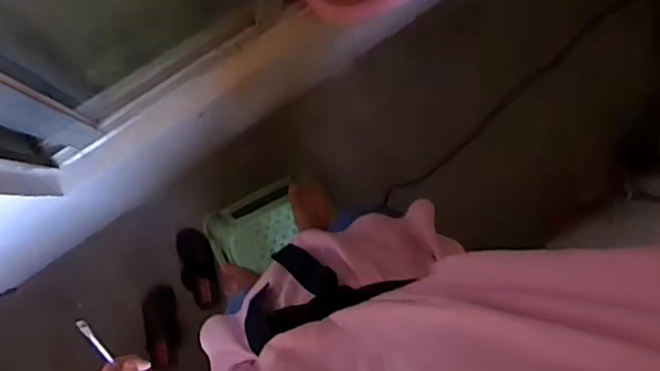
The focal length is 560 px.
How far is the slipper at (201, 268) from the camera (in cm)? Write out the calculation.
Opposite edges: (191, 227), (204, 310)
Real span across the view ~ 27.7 cm
Span in pixels = sqrt((204 - 191)**2 + (310 - 227)**2) = 84 px
Distance from the camera = focal length * real span / span in pixels = 560 * 27.7 / 84 = 184.7 cm
